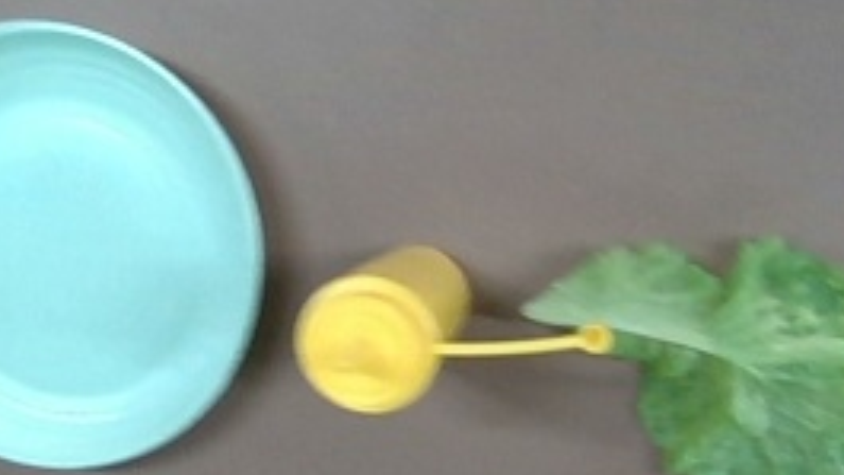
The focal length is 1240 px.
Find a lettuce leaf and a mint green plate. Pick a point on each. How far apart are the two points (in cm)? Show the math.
Lettuce leaf: at (775, 390), depth ≈ 52.8 cm
Mint green plate: at (46, 231), depth ≈ 56.9 cm
Offset across the image ≈ 33.4 cm
Depth offset = 56.9 - 52.8 = 4.1 cm
Straight-line distance = √(offset across the image² + depth offset²) = √(33.4² + 4.1²) = 33.7 cm
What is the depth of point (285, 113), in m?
0.550
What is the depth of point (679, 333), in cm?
51.8
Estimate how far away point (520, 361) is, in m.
0.560
